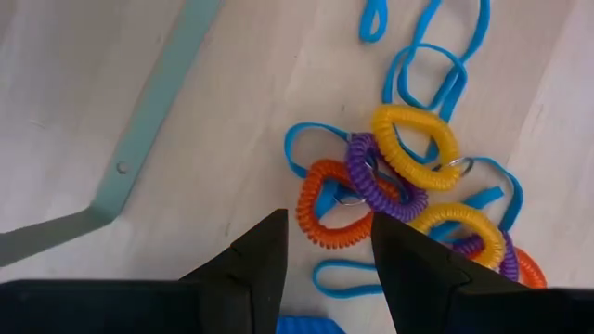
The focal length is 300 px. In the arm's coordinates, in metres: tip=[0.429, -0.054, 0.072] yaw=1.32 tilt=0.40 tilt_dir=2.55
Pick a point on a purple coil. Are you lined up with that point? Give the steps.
Purple coil: pixel (362, 148)
Where the gripper would land: (307, 210)
Gap right in the picture ≈ 0.029 m
Gap up in the picture ≈ 0.032 m
Picture right, in the arm's axes = (cos(yaw), sin(yaw)) = (cos(1.32), sin(1.32)) = (0.248, 0.969)
Picture up, in the arm's axes = (-sin(yaw), cos(yaw)) = (-0.969, 0.248)
Move = gap right × picture right + gap up × picture up = 0.029 × (0.248, 0.969) + 0.032 × (-0.969, 0.248) = (-0.024, 0.036) m
New position = tip + move = (0.429, -0.054) + (-0.024, 0.036) = (0.405, -0.018) m
Distance to move = √((-0.024)² + 0.036²) = 0.043 m
Lined up (within 0.02 m)? 0.043 ≥ 0.02, so no
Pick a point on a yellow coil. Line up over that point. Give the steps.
Yellow coil: pixel (401, 115)
Where the gripper would land: (307, 210)
Gap right in the picture ≈ 0.052 m
Gap up in the picture ≈ 0.051 m
Picture right, in the arm's axes = (cos(yaw), sin(yaw)) = (cos(1.32), sin(1.32)) = (0.248, 0.969)
Picture up, in the arm's axes = (-sin(yaw), cos(yaw)) = (-0.969, 0.248)
Move = gap right × picture right + gap up × picture up = 0.052 × (0.248, 0.969) + 0.051 × (-0.969, 0.248) = (-0.037, 0.063) m
New position = tip + move = (0.429, -0.054) + (-0.037, 0.063) = (0.392, 0.009) m
Distance to move = √((-0.037)² + 0.063²) = 0.073 m
Lined up before moving (within 0.02 m)? 0.073 ≥ 0.02, so no
